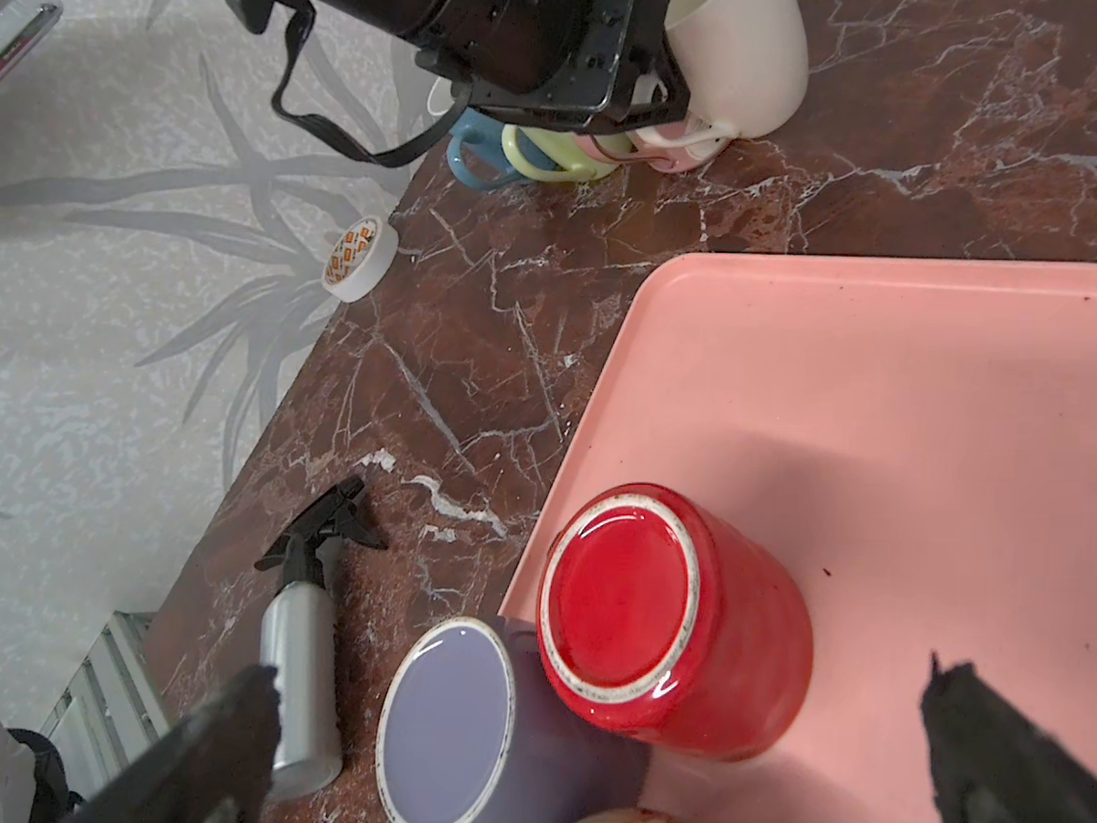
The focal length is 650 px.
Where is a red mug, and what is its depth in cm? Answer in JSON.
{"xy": [672, 615], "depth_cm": 22.7}
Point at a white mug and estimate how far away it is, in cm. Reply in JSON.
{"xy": [730, 26], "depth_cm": 30.9}
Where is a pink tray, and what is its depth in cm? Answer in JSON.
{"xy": [922, 419], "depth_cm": 29.4}
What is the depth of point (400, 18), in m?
0.213
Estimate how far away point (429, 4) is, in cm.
21.2
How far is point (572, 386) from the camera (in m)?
0.439
